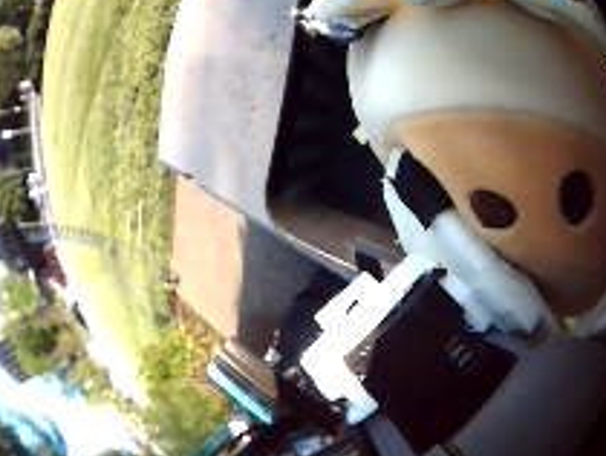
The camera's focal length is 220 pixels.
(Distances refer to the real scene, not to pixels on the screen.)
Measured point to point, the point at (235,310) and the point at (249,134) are 145.6 cm apart.
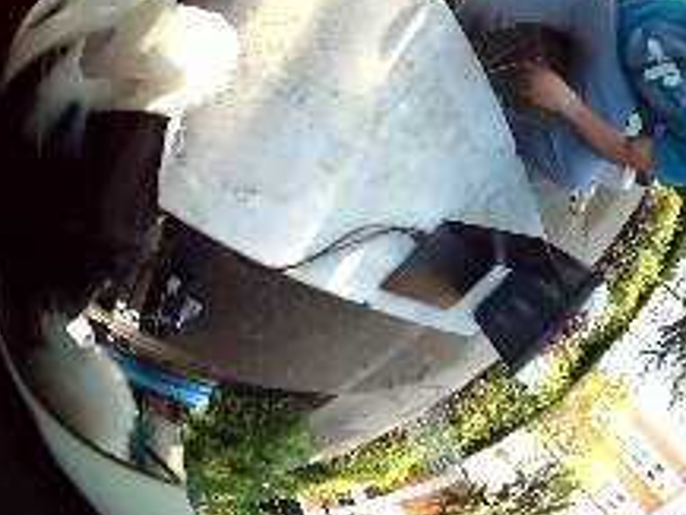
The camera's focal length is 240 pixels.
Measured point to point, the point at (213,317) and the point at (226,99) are 125.9 cm apart.
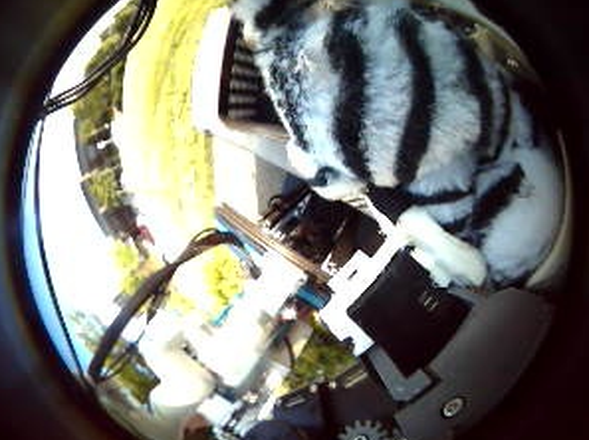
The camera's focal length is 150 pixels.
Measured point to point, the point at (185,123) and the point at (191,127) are 18.1 cm apart.
